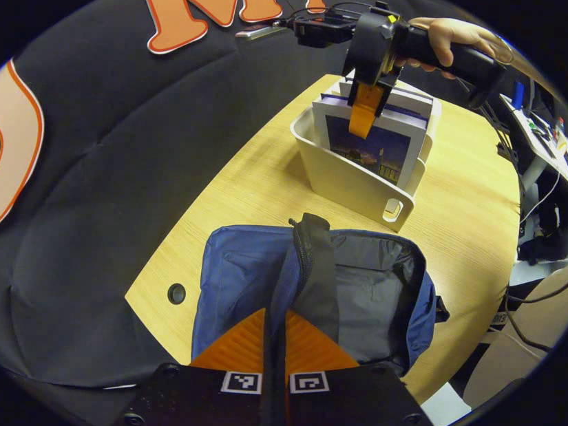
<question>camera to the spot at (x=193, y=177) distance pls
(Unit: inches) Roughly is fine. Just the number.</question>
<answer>20</answer>
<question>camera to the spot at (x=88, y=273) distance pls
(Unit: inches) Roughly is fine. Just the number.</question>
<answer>12</answer>
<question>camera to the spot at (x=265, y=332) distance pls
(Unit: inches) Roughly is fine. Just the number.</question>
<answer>4</answer>
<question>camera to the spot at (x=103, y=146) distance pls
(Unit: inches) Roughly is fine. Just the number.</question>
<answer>10</answer>
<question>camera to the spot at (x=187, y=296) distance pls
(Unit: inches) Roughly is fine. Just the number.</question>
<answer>17</answer>
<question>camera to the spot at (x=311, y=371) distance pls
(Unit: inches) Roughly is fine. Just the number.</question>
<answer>3</answer>
